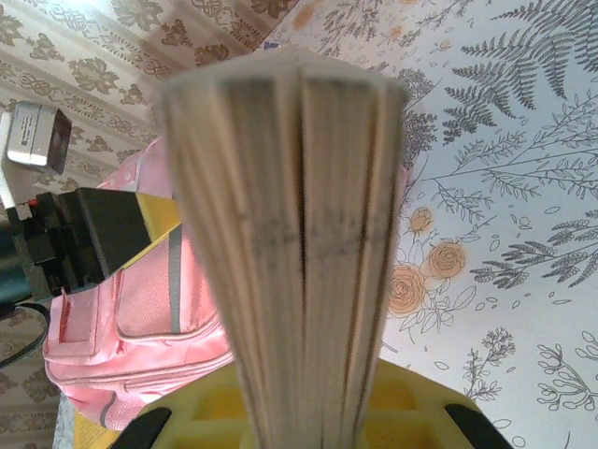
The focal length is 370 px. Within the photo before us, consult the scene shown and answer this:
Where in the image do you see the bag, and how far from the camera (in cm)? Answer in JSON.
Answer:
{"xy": [121, 318], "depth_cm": 33.9}

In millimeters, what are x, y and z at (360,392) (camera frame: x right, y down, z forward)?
(10, 28, 60)

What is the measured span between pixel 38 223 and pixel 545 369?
0.315m

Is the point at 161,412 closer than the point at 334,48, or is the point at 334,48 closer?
the point at 161,412

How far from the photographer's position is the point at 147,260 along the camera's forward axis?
1.109ft

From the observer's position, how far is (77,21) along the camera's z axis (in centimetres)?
52.0

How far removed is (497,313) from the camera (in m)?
0.231

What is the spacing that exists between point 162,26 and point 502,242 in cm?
55.7

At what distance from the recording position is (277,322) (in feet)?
0.179

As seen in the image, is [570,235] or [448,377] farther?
[448,377]

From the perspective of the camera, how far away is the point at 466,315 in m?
0.244

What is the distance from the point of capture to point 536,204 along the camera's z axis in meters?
0.234

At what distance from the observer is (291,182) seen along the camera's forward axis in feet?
0.167

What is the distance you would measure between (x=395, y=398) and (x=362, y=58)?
0.386m

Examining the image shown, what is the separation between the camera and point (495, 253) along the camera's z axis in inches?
9.55

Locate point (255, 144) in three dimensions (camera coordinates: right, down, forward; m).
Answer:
(-0.006, -0.011, 0.049)

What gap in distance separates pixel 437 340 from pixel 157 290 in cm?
23.4

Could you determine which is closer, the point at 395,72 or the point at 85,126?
the point at 395,72
